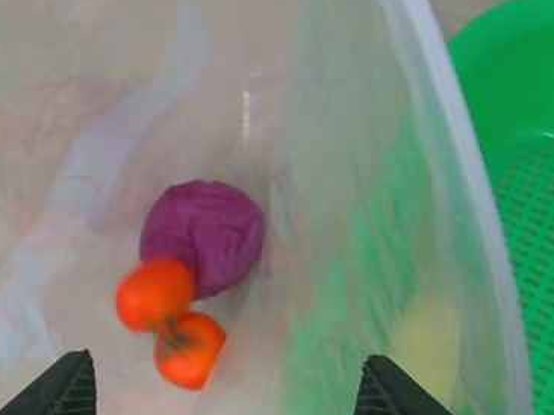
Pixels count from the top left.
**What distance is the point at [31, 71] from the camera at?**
45.1 centimetres

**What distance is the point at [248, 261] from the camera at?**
33.4 centimetres

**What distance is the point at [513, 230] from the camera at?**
35.6 centimetres

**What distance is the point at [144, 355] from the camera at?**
38.4 centimetres

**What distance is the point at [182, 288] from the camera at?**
32.1 centimetres

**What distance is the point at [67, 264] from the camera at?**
39.8 centimetres

